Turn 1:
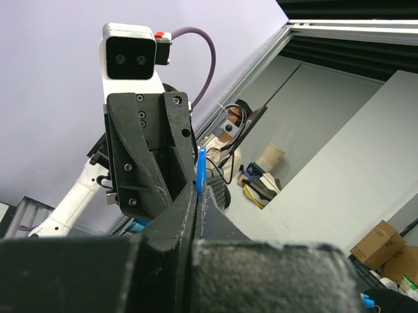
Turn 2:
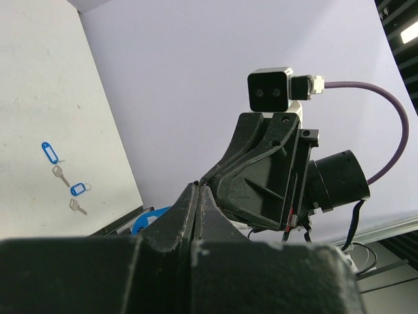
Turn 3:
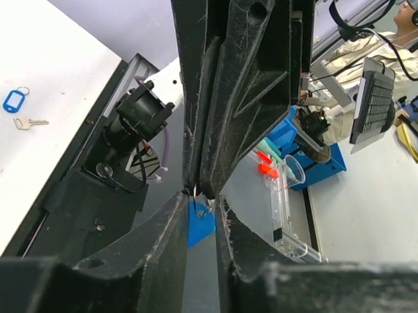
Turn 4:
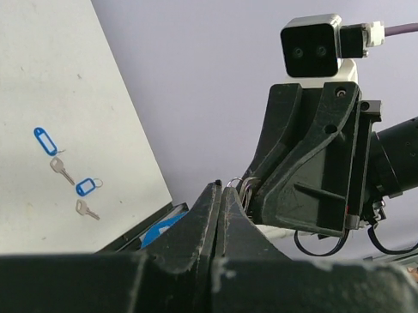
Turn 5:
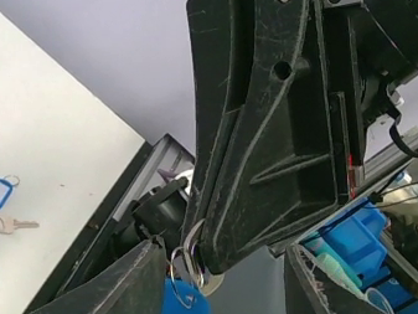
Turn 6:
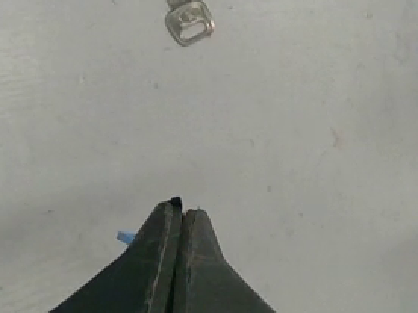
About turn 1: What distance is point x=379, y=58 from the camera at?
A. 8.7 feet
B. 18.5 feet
A. 8.7 feet

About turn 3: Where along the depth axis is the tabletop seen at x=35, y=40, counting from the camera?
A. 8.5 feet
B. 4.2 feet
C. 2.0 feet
C. 2.0 feet

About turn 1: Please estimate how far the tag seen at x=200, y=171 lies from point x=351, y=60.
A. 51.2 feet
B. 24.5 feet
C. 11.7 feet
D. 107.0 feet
C. 11.7 feet

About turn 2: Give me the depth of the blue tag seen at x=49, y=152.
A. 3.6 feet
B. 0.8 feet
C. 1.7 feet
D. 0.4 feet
C. 1.7 feet

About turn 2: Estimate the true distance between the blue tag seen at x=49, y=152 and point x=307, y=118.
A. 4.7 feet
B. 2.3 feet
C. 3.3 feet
B. 2.3 feet

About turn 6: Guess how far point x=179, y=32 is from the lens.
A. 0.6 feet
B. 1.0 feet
B. 1.0 feet

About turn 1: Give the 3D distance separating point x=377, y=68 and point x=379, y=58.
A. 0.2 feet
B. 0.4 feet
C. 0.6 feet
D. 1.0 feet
B. 0.4 feet

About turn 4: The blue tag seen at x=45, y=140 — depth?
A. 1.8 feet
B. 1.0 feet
A. 1.8 feet

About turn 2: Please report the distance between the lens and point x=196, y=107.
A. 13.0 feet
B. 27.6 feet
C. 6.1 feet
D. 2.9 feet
D. 2.9 feet

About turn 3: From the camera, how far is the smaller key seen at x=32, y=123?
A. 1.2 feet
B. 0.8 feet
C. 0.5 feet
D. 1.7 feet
D. 1.7 feet

